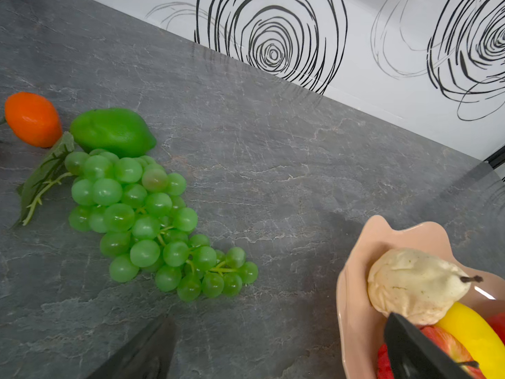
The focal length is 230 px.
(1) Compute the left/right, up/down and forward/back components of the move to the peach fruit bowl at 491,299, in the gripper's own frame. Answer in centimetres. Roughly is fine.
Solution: 24 cm right, 13 cm down, 12 cm forward.
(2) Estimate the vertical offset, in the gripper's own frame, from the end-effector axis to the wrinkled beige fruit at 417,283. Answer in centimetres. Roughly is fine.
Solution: 6 cm down.
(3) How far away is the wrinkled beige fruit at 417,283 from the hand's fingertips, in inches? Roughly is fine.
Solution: About 6 in.
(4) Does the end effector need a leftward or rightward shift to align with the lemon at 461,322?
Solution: Right.
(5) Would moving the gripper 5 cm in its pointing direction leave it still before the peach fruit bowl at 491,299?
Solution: Yes.
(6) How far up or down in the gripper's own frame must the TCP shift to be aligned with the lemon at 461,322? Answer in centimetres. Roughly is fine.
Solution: 11 cm down.
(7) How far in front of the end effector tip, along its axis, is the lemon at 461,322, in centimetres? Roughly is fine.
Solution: About 8 cm.
